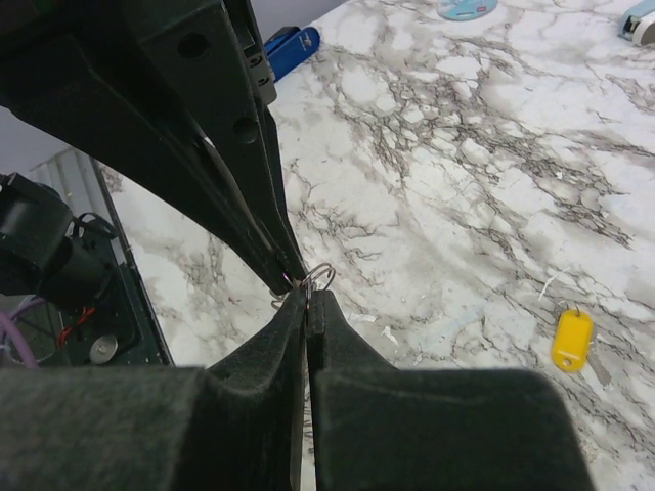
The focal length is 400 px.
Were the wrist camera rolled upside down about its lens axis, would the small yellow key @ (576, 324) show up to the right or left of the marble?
left
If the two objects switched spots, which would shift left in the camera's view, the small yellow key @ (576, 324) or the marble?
the small yellow key
